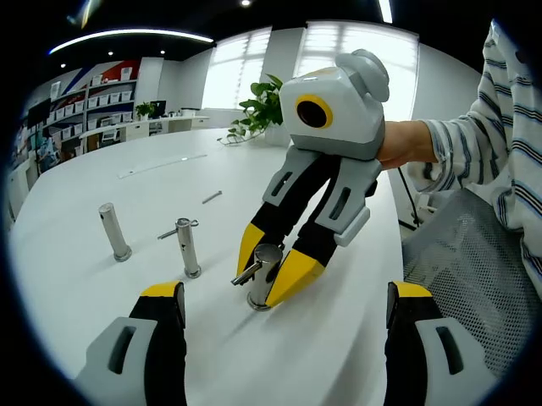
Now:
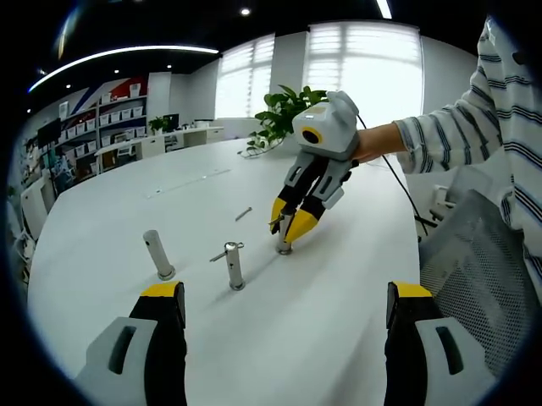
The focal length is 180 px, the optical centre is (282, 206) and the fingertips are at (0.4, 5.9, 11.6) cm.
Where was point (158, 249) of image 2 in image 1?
[114, 226]
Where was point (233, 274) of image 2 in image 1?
[187, 258]
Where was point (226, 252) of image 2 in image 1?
[177, 229]
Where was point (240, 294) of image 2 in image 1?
[195, 283]
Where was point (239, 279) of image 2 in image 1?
[194, 265]
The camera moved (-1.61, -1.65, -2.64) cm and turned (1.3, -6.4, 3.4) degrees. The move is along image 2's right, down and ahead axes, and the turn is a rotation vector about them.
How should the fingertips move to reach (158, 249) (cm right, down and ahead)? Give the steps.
Same point in image 1: (114, 226)
Lens distortion: too large to triangulate
Depth ≈ 16.4 cm
Right of the camera ≈ -14.1 cm
Down from the camera ≈ 4.9 cm
From the fingertips = (right, down, depth) − fingertips = (-14.1, 4.9, 16.4) − (0.4, 5.9, 11.6) = (-14.5, -1.0, 4.8) cm
Between the fingers? no
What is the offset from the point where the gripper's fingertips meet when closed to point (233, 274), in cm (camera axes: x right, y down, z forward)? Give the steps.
Same point in image 1: (187, 258)
Lens distortion: too large to triangulate
Depth ≈ 17.6 cm
Right of the camera ≈ -5.3 cm
Down from the camera ≈ 7.2 cm
From the fingertips = (right, down, depth) − fingertips = (-5.3, 7.2, 17.6) − (0.4, 5.9, 11.6) = (-5.7, 1.3, 6.0) cm
Between the fingers? no
